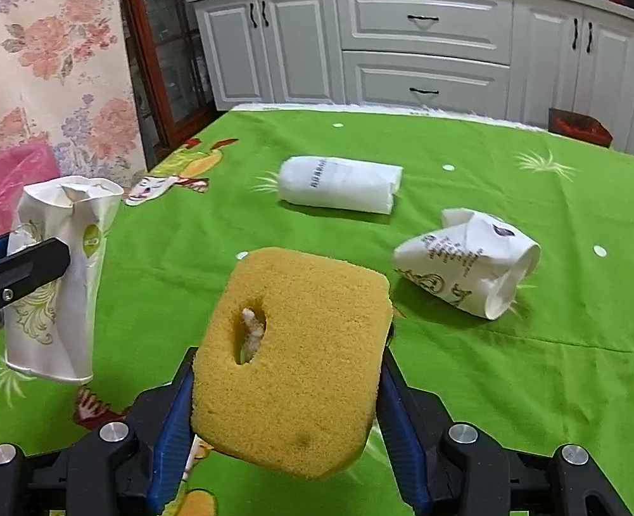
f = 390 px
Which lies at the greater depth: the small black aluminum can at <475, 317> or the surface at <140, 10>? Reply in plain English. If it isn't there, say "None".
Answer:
None
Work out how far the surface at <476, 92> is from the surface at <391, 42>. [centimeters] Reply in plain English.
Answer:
A straight line from the surface at <476, 92> to the surface at <391, 42> would be 41 cm long.
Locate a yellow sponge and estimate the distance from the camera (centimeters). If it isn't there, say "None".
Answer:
<292, 364>, 10 cm
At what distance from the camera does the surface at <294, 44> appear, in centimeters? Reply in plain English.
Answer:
From the look of it, the surface at <294, 44> is 161 cm from the camera.
